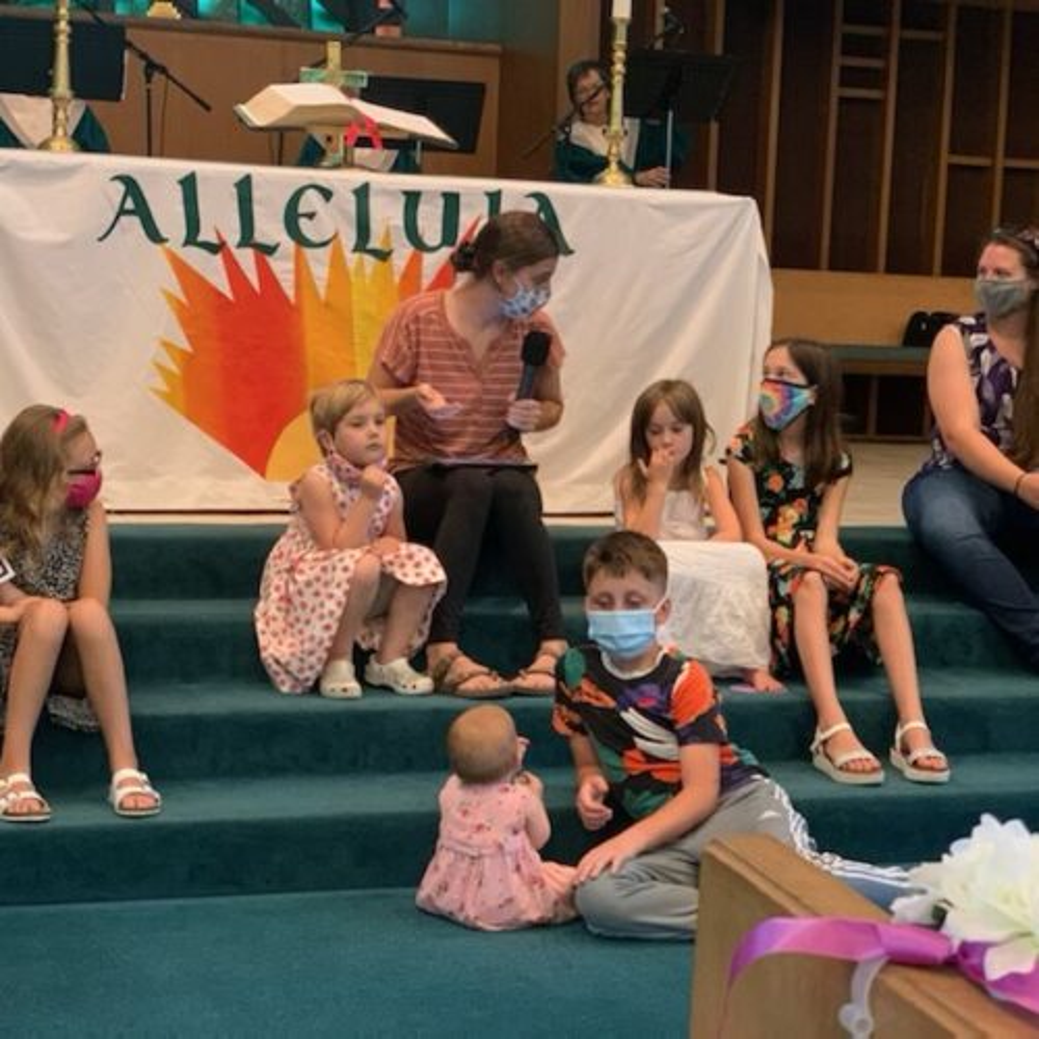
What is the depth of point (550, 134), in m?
6.42
